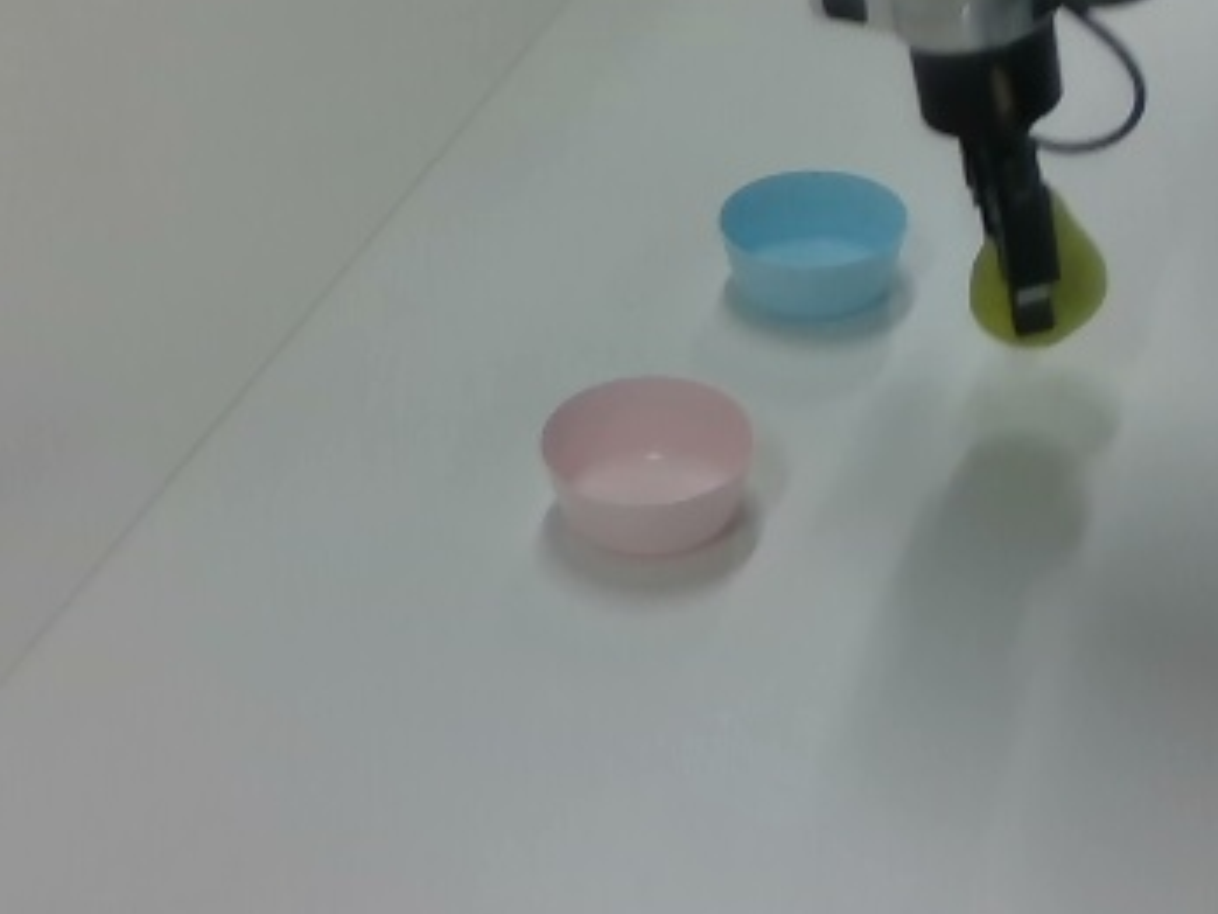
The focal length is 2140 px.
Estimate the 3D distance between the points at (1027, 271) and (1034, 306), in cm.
3.4
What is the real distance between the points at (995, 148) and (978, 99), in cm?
3.0
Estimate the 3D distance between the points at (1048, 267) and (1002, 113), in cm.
8.6
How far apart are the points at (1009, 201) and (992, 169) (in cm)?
3.0
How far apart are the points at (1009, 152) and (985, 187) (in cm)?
3.2
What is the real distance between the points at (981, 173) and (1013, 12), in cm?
10.4
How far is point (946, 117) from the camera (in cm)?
110.4
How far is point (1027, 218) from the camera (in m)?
1.091
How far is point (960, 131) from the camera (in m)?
1.103
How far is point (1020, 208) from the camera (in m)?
1.087
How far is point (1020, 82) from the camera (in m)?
1.082
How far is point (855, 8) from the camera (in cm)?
111.0
